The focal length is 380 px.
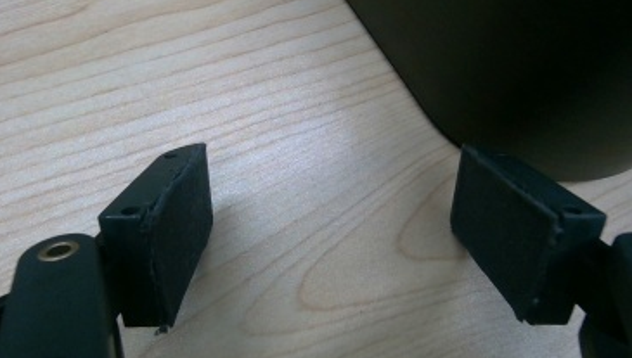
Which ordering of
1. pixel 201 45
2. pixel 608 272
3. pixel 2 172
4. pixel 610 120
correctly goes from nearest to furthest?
pixel 608 272 → pixel 610 120 → pixel 2 172 → pixel 201 45

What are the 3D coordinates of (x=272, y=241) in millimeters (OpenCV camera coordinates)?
(-12, 17, 101)

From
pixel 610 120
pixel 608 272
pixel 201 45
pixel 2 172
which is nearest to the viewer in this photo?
pixel 608 272

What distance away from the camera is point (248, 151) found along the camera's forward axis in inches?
4.42

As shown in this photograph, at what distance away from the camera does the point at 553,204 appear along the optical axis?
0.066 m

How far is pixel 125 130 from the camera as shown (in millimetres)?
114

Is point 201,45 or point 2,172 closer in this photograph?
point 2,172

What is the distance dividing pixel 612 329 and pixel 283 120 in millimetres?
91

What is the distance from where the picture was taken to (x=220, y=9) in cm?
13.8

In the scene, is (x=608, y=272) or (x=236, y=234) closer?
(x=608, y=272)

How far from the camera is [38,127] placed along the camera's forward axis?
11.4 centimetres

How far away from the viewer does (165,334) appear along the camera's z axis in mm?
90

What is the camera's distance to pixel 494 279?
0.080m

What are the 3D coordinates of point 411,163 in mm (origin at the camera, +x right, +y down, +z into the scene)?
(28, -5, 112)

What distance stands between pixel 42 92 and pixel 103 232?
0.287ft

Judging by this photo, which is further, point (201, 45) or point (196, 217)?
point (201, 45)

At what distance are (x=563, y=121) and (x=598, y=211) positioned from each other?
0.032 meters

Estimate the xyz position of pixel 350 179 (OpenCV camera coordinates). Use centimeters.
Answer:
(1.0, 0.0, 10.9)

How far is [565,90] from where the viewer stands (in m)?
0.080

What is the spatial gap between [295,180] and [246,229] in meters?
0.020

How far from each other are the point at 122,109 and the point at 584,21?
120 mm

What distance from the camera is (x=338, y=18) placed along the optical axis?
0.452 feet
